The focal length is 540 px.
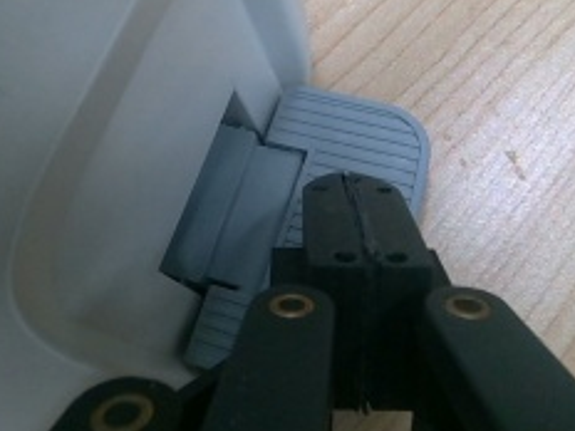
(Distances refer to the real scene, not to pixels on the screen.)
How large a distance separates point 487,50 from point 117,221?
105 millimetres

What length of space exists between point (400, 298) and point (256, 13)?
63 millimetres

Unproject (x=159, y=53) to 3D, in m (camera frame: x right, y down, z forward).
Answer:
(-0.019, -0.024, 0.077)

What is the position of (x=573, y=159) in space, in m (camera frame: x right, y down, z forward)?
(0.066, -0.013, 0.122)

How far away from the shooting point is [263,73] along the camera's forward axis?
0.12 meters

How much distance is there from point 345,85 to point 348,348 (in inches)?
3.33

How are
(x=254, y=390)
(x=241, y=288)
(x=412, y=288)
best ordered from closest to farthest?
(x=254, y=390)
(x=412, y=288)
(x=241, y=288)

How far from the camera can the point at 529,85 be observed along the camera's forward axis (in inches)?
5.15

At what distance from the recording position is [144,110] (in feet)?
0.26

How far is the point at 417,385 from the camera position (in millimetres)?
77

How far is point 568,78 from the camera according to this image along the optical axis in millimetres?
129

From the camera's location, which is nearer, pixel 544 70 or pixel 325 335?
pixel 325 335

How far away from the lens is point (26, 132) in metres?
0.06

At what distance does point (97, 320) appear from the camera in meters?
0.08

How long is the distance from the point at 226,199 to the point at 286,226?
0.041 ft

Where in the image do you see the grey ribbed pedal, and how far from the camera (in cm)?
(350, 137), 11.2 cm

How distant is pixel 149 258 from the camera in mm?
94

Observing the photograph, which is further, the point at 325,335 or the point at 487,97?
the point at 487,97
